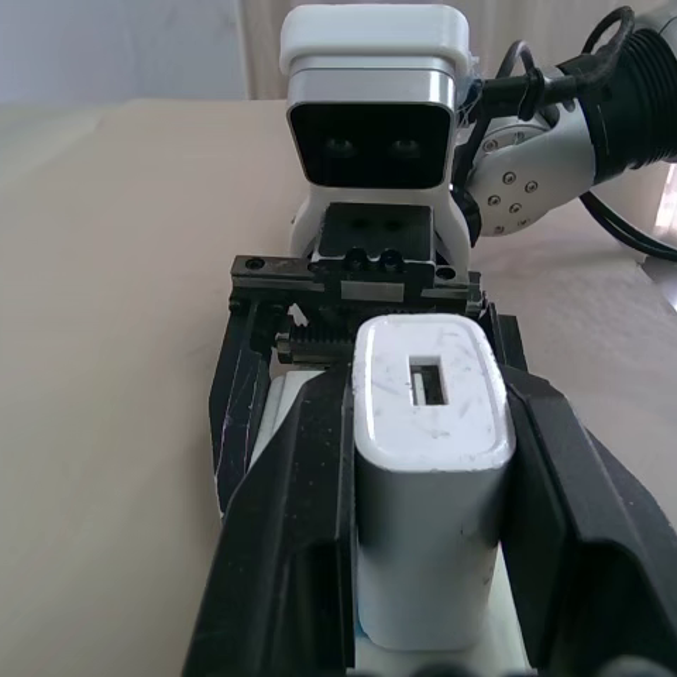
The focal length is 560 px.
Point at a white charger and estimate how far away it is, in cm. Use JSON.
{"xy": [426, 478], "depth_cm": 7.1}
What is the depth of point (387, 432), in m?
0.07
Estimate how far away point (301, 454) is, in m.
0.07
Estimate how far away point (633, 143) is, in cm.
24.3
